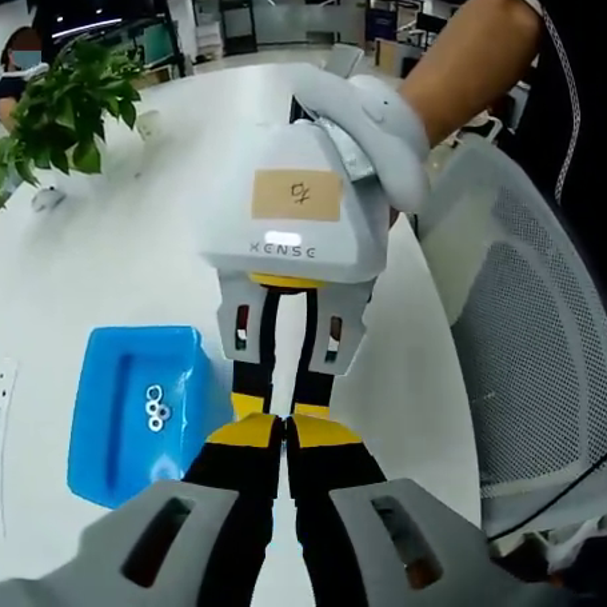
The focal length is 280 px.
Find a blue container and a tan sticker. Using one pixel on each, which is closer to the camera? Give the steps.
Blue container: at (150, 403), depth ≈ 23.8 cm
Tan sticker: at (292, 194), depth ≈ 7.9 cm
Depths: 7.9 < 23.8
Closer: tan sticker
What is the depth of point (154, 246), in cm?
37.2
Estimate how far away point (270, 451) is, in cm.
7.9
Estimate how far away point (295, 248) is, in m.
0.08
